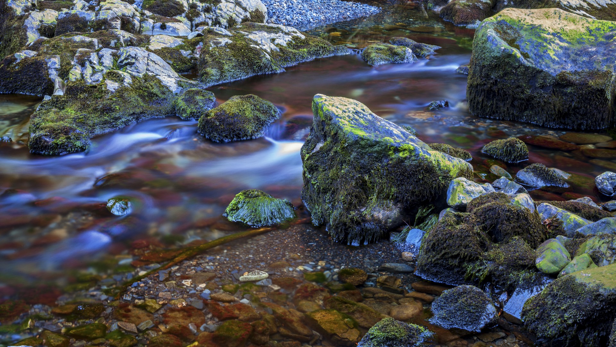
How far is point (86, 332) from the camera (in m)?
3.75
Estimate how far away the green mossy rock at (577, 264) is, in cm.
356.1
